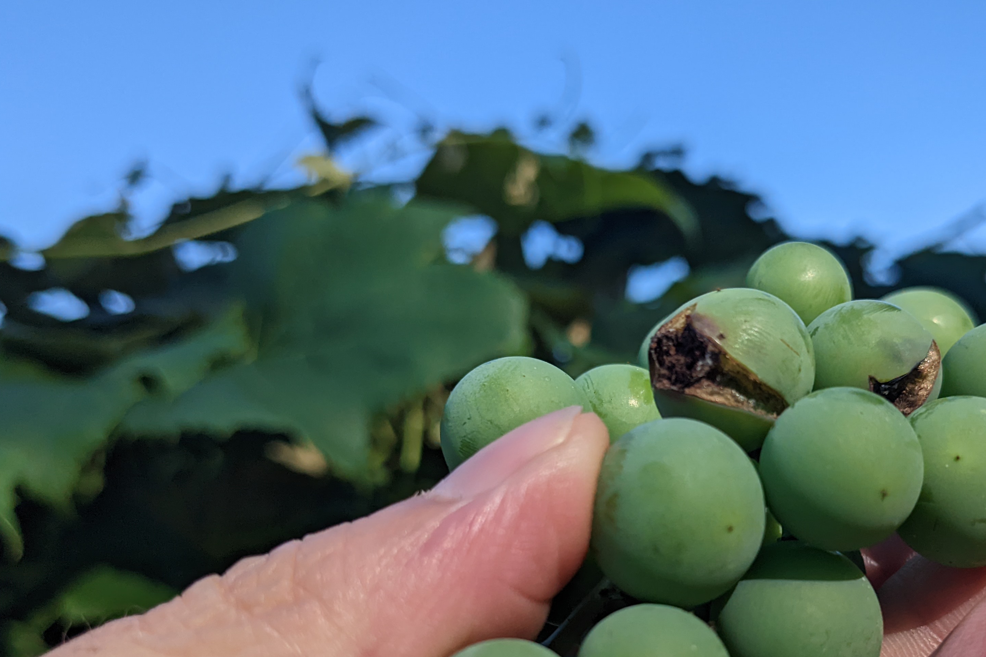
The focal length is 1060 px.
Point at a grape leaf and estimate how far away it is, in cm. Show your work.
Position in the image: (346, 327)
Opposite edges: (126, 431), (503, 277)
Size in pixels = sqrt((503 - 126)**2 + (431 - 277)**2) = 407 px
Physical size ~ 9.4 cm
Depth = focal length * physical size / size in pixels = 1060 * 9.4 / 407 = 24.5 cm
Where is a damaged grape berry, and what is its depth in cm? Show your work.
Position in the image: (731, 363)
Opposite edges: (648, 365), (813, 359)
Size in pixels = sqrt((813 - 648)**2 + (365 - 359)**2) = 165 px
Physical size ~ 1.7 cm
Depth = focal length * physical size / size in pixels = 1060 * 1.7 / 165 = 10.9 cm
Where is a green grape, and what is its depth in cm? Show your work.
Position in the image: (676, 512)
Opposite edges: (672, 604), (683, 419)
Size in pixels = sqrt((683 - 672)**2 + (604 - 419)**2) = 185 px
Physical size ~ 1.7 cm
Depth = focal length * physical size / size in pixels = 1060 * 1.7 / 185 = 9.7 cm
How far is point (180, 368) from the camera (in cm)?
22.1
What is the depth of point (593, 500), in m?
0.104
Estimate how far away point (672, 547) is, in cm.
9.5
